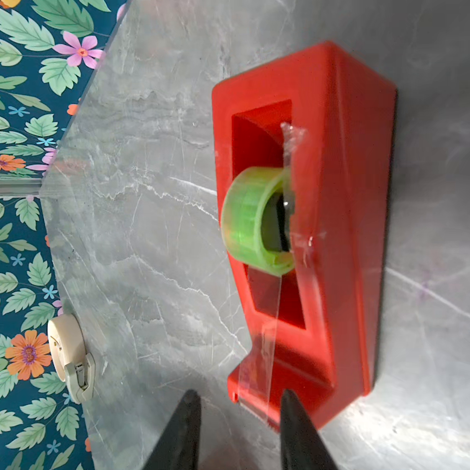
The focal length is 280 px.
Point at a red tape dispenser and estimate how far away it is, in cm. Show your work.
Location: (303, 116)
Edges: (302, 51), (319, 427)
Size in pixels = sqrt((319 - 302)^2 + (427 - 51)^2) = 376 px
Real size: about 14.2 cm
Distance from the camera = focal length * real size / size in pixels = 280 * 14.2 / 376 = 10.6 cm
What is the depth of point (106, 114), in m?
0.368
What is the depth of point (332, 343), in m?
0.121
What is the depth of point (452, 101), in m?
0.121
